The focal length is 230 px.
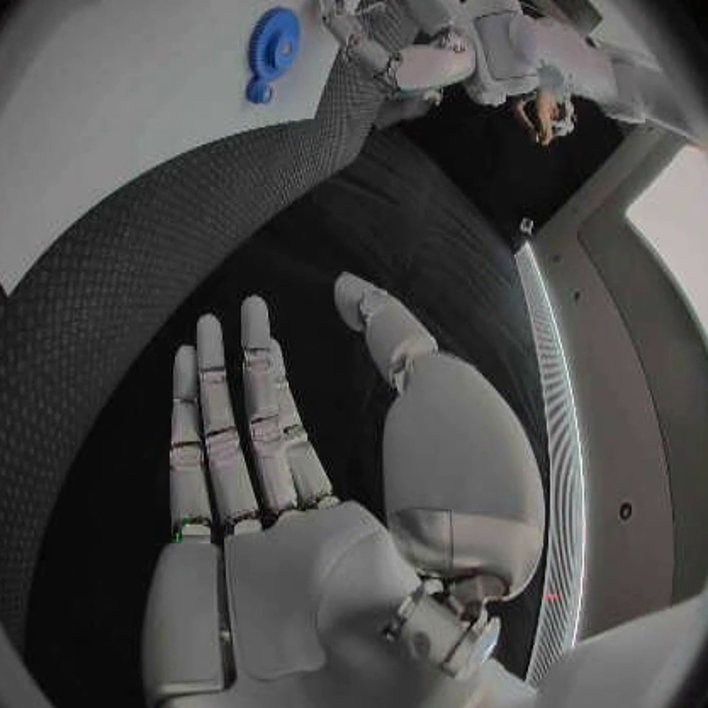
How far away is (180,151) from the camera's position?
4.97 inches

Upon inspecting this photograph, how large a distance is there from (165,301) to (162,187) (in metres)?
0.117

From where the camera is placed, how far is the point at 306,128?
287mm

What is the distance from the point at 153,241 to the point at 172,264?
0.043 m

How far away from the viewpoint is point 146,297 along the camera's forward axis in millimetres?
174

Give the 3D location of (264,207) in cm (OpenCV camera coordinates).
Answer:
(-14.3, -19.3, 32.6)

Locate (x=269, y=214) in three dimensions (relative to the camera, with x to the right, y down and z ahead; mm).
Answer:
(-143, -194, 350)

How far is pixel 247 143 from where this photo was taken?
0.646 ft

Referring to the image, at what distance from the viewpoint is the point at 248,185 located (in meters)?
0.252

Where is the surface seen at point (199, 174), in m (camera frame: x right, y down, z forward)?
(-0.144, -0.141, 0.162)

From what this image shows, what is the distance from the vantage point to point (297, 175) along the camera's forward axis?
0.368 metres

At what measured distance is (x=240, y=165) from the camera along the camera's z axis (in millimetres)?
211

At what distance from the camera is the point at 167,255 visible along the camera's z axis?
178 millimetres

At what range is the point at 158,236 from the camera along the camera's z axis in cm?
15.5

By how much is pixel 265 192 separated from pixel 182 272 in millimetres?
163
